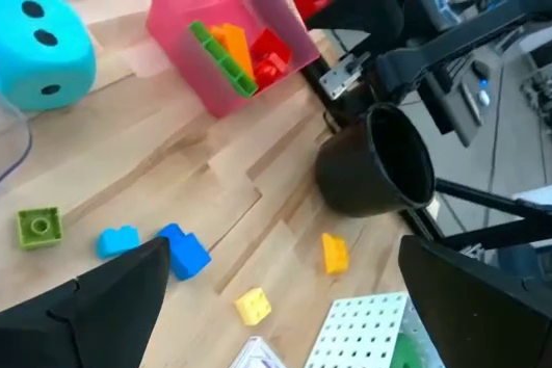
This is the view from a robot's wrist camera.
Question: Compute the left/right, up/down and forward/back components of the move to the pink tray at 173,30, in the hand frame. In centimetres, please.
Answer: left 12.1 centimeters; up 10.2 centimeters; forward 38.1 centimeters

Question: Is the green block at 38,221 located on the left relative to the gripper in this image? Answer yes or no.
Answer: yes

Question: What is the current distance between the fingertips and the blue block at 116,240? In centimetres, please.
Answer: 25.0 centimeters

Question: What's the along-axis gap between the gripper tips and the green block at 38,221? In centimetres, please.
Answer: 16.8 centimeters

